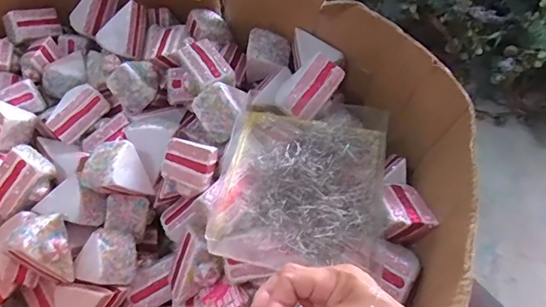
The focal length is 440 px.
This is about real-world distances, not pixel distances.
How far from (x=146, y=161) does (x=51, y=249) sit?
0.158m

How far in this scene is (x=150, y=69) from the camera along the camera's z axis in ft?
2.123

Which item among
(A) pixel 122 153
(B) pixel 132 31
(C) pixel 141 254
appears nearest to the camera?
(A) pixel 122 153

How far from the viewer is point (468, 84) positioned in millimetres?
1319

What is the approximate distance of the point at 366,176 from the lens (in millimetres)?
515

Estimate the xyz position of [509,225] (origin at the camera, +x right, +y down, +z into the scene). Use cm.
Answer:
(57.0, 17.4, 113.0)

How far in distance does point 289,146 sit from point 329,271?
226 mm

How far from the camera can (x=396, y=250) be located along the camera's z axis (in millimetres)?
488

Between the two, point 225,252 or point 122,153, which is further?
point 122,153

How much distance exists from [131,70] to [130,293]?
31.1 cm

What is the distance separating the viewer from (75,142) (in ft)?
2.159

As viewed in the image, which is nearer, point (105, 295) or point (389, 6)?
point (105, 295)

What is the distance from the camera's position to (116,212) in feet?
1.809

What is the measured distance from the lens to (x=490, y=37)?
128.3 centimetres

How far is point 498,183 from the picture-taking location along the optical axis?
3.873ft

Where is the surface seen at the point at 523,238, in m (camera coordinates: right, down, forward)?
(0.597, 0.203, 1.123)

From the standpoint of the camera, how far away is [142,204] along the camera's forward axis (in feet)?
1.867

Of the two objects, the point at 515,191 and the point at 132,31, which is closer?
the point at 132,31

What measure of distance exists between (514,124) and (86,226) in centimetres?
117.1

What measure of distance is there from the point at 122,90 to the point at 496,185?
97.1 cm

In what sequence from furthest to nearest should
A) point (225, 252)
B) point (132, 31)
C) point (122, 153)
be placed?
point (132, 31), point (122, 153), point (225, 252)

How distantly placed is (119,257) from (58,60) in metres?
0.364

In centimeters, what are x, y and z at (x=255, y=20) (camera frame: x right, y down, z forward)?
(-2.8, -20.4, 67.6)
